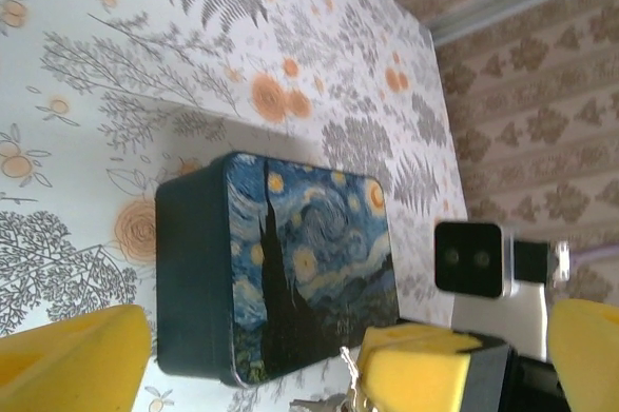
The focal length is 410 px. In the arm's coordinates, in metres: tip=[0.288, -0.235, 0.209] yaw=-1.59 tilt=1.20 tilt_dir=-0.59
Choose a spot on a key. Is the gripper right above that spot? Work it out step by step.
Key: at (355, 373)
Spot straight below the gripper: (25, 346)
Error right in the image ≈ 0.055 m
Error up in the image ≈ -0.012 m
Image right, in the arm's axes = (cos(yaw), sin(yaw)) = (cos(-1.59), sin(-1.59)) = (-0.019, -1.000)
Image up, in the arm's axes = (-sin(yaw), cos(yaw)) = (1.000, -0.019)
Move = error right · image right + error up · image up = 0.055 · (-0.019, -1.000) + (-0.012) · (1.000, -0.019) = (-0.013, -0.055) m
Goal = tip + move = (0.288, -0.235) + (-0.013, -0.055) = (0.275, -0.290) m
Length of the move = √((-0.013)² + (-0.055)²) = 0.057 m
Lined up (within 0.02 m)? 0.057 ≥ 0.02, so no
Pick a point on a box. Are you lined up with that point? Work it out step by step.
Box: at (295, 265)
Spot straight below the gripper: (25, 346)
Error right in the image ≈ 0.107 m
Error up in the image ≈ 0.048 m
Image right, in the arm's axes = (cos(yaw), sin(yaw)) = (cos(-1.59), sin(-1.59)) = (-0.019, -1.000)
Image up, in the arm's axes = (-sin(yaw), cos(yaw)) = (1.000, -0.019)
Move = error right · image right + error up · image up = 0.107 · (-0.019, -1.000) + 0.048 · (1.000, -0.019) = (0.046, -0.108) m
Goal = tip + move = (0.288, -0.235) + (0.046, -0.108) = (0.334, -0.343) m
Length of the move = √(0.046² + (-0.108)²) = 0.117 m
Lined up (within 0.02 m)? 0.117 ≥ 0.02, so no
